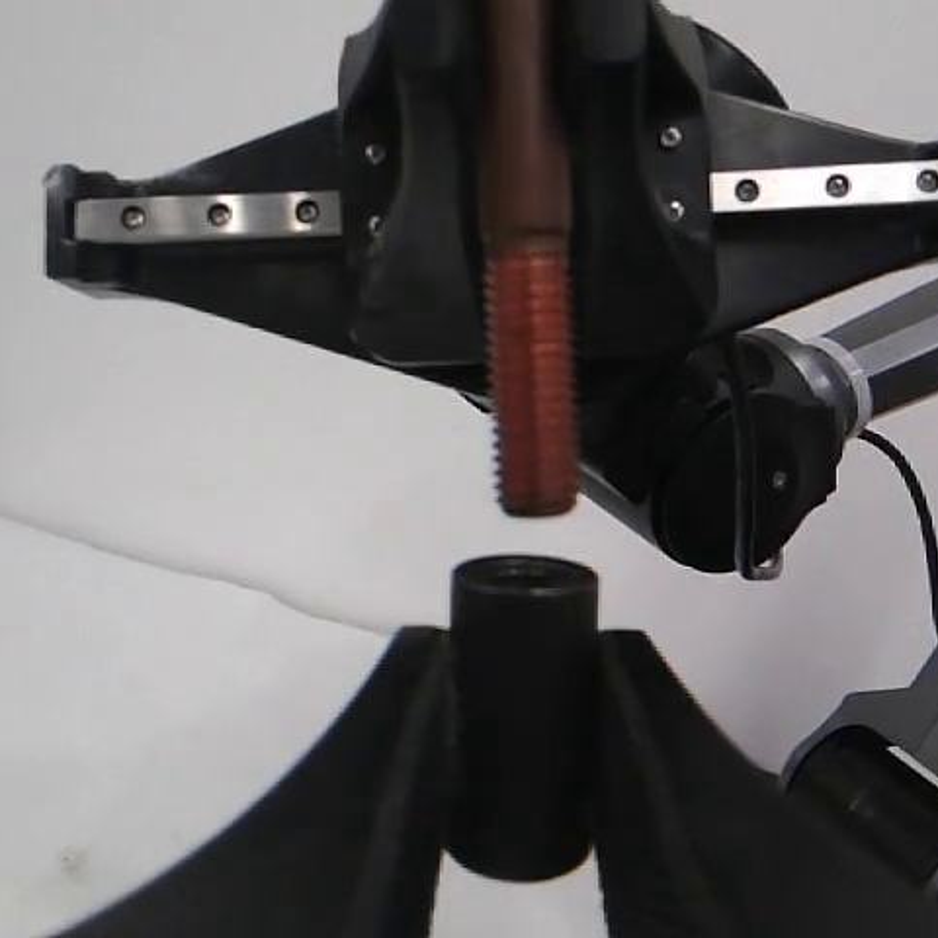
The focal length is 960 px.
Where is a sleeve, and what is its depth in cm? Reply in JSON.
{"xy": [524, 712], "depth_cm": 10.4}
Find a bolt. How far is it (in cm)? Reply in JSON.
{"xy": [524, 294], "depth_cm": 9.8}
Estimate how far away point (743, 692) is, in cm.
74.5
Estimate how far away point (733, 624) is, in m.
0.729
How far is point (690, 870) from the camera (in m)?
0.069
